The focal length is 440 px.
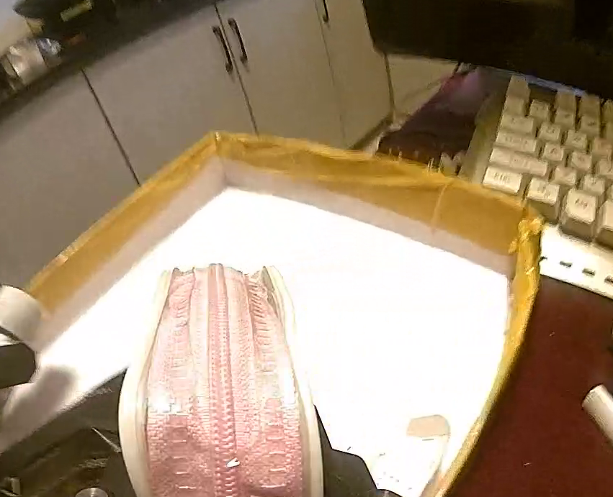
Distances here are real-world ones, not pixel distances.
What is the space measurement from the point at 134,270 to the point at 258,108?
98.5cm

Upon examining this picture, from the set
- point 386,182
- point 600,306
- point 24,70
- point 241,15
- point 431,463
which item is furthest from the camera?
point 241,15

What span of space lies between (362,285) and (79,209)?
0.756 metres

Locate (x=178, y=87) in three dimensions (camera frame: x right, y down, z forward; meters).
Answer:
(-0.275, -0.370, 0.922)

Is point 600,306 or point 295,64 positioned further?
point 295,64

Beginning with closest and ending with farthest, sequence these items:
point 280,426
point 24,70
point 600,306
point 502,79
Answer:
point 280,426 < point 600,306 < point 502,79 < point 24,70

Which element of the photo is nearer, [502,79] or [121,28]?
[502,79]

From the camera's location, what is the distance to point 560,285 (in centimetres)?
20.4

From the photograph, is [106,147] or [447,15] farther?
[106,147]

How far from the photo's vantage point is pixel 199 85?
38.14 inches

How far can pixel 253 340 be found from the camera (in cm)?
9.0

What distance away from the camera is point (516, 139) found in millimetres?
250

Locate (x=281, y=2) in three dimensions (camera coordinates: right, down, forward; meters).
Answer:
(-0.043, -0.699, 1.115)

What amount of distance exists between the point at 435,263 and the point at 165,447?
0.589 feet

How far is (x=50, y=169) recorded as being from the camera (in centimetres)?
72.7

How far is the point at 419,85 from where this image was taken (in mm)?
1582

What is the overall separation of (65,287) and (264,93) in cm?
103.8

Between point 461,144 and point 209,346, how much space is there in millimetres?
271

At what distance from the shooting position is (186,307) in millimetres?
97

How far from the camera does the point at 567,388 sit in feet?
0.538

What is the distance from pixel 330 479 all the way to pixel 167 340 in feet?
0.151

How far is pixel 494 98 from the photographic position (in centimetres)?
31.3

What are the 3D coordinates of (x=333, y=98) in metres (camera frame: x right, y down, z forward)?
(0.103, -0.504, 1.427)
